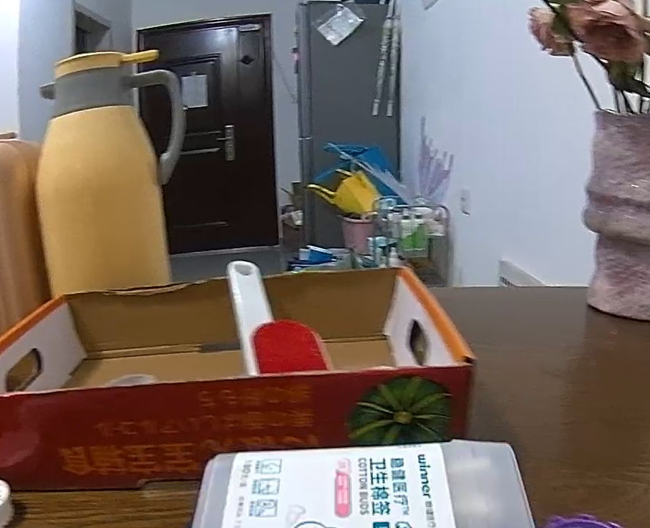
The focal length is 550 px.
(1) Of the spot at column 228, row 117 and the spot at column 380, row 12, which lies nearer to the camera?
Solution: The spot at column 380, row 12.
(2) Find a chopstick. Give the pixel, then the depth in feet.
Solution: Chopstick not visible.
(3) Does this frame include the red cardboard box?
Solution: Yes.
